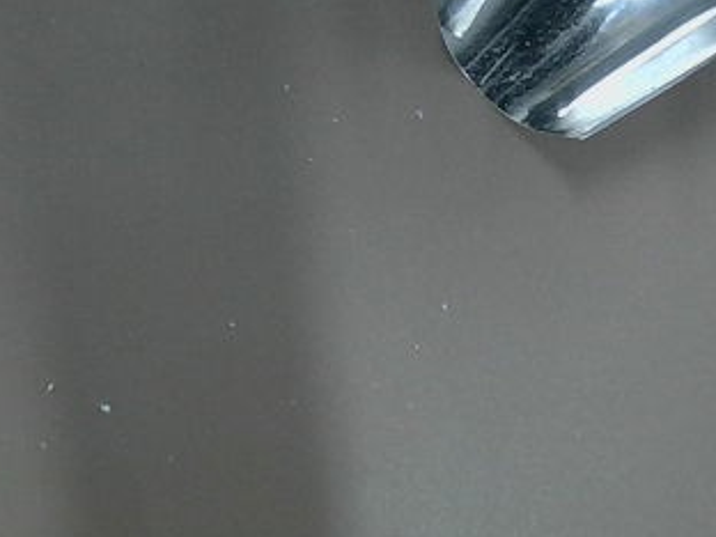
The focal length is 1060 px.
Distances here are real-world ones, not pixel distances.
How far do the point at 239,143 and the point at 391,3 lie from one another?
6.7 cm

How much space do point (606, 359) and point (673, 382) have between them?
0.077 feet

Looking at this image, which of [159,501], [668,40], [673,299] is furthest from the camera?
[159,501]

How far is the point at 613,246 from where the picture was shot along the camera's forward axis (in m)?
0.342

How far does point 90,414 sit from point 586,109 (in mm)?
193

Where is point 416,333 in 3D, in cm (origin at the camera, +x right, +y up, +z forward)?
(2.0, -2.2, 35.3)

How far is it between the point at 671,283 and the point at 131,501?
0.196 m

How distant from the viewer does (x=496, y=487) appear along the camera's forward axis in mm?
355

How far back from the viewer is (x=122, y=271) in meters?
0.363

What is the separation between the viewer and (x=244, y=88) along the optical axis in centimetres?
35.1

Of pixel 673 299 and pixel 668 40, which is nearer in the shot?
pixel 668 40

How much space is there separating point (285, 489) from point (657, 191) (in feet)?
0.524

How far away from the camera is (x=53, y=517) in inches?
14.74

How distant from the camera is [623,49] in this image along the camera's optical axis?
31.6 centimetres

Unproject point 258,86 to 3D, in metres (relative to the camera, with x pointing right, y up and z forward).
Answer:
(-0.032, 0.059, 0.351)

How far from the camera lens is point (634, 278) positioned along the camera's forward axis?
0.342 meters

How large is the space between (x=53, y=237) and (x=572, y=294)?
172 millimetres

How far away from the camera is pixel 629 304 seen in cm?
34.3

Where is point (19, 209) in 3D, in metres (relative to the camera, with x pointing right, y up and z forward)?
(-0.110, 0.019, 0.364)

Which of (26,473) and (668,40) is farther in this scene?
(26,473)

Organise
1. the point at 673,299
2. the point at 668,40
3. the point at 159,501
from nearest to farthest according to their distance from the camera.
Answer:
the point at 668,40, the point at 673,299, the point at 159,501

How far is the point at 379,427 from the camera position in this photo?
1.173 feet

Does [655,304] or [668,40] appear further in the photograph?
[655,304]
